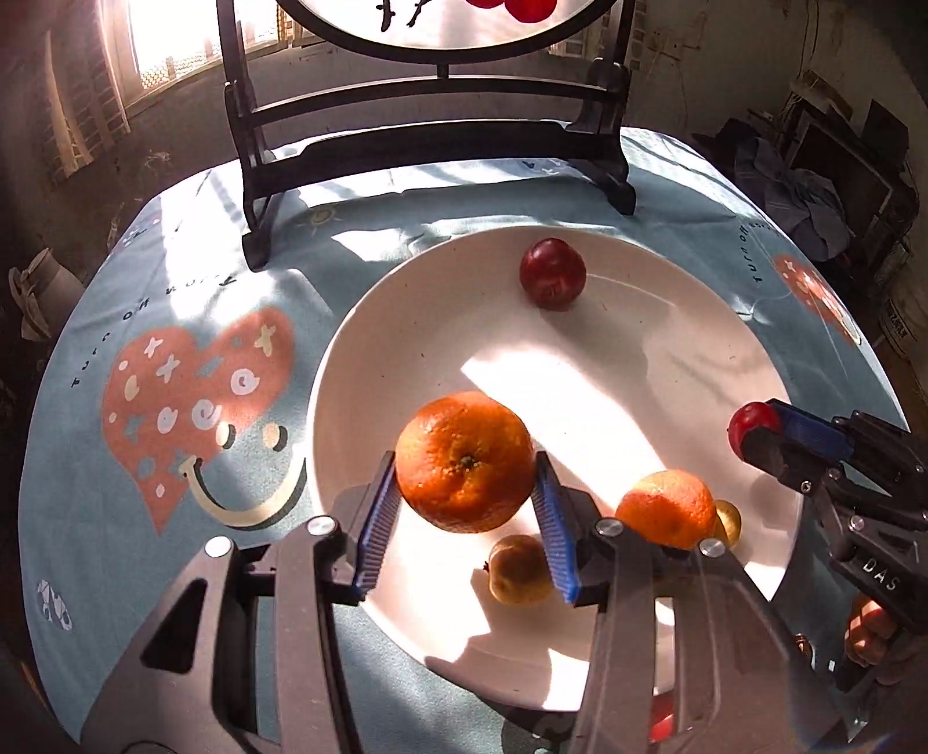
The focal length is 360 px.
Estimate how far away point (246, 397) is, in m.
0.171
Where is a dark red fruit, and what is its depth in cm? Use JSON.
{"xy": [551, 272], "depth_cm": 19.0}
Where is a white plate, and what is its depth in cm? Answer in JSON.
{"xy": [666, 360], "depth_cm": 19.5}
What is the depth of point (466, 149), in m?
0.288
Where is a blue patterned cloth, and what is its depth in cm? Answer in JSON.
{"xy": [173, 377], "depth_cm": 16.9}
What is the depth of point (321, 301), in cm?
20.9
